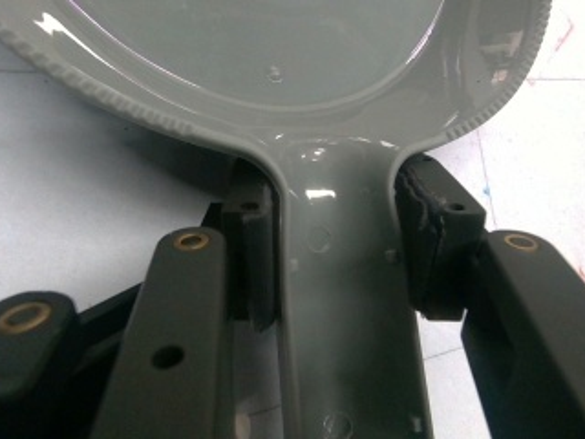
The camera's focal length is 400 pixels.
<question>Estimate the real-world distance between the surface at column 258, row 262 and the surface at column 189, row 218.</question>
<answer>Looks like 1.3 inches.</answer>
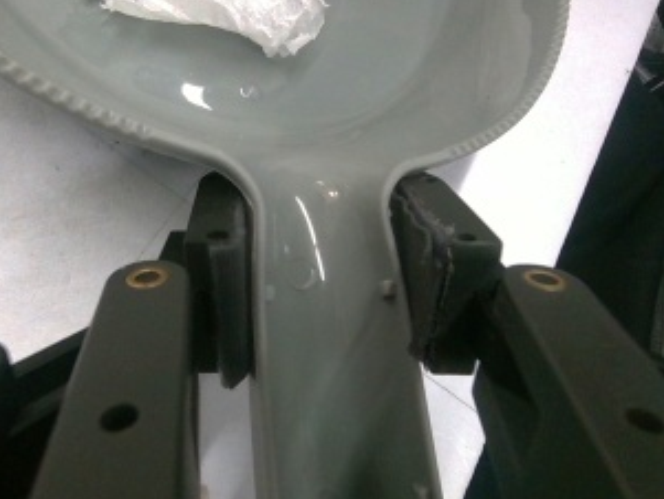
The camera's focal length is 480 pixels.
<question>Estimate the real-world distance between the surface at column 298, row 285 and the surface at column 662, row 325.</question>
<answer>Looks like 10.4 inches.</answer>
